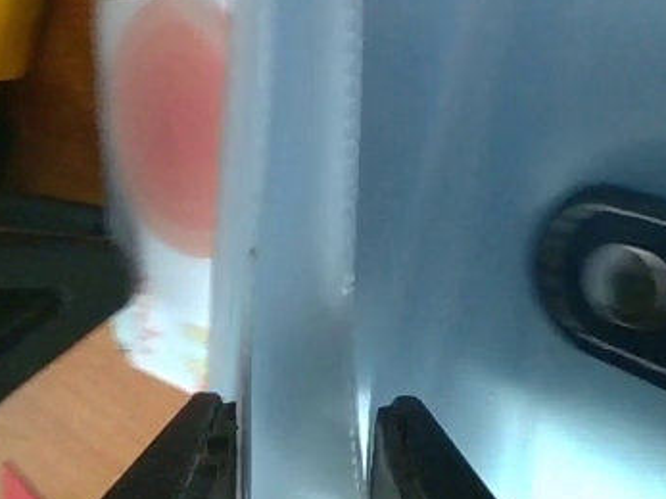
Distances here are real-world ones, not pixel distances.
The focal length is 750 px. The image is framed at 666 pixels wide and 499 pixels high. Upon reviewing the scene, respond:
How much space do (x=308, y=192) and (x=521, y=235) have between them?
0.110 feet

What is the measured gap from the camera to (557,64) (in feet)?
0.329

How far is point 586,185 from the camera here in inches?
3.90

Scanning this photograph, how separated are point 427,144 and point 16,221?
105 millimetres

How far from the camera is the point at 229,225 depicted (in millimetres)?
138

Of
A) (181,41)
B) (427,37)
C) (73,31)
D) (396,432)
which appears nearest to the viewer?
(396,432)

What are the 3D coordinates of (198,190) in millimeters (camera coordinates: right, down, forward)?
(-27, -12, 150)

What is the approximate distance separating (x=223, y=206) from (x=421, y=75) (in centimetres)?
4.7

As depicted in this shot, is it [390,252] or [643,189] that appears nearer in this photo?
[643,189]

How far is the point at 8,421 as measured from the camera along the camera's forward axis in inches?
10.61

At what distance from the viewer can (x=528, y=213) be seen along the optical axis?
0.106 m

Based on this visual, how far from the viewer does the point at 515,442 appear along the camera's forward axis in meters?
0.113

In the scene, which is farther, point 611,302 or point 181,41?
point 181,41

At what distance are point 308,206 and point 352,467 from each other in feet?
0.137

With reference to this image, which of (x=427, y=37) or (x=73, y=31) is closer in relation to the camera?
(x=427, y=37)

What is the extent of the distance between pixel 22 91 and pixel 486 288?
6.48 inches

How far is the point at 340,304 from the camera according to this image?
0.394ft

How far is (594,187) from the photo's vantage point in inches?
3.84

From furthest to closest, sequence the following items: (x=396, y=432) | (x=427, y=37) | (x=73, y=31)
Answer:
(x=73, y=31) → (x=427, y=37) → (x=396, y=432)

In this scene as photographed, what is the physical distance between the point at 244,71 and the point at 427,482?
0.259 ft

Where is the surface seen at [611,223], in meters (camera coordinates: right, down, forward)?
(0.034, -0.003, 0.093)

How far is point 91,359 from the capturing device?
217 mm

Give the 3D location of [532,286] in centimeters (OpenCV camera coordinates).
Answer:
(2.8, 0.5, 10.8)
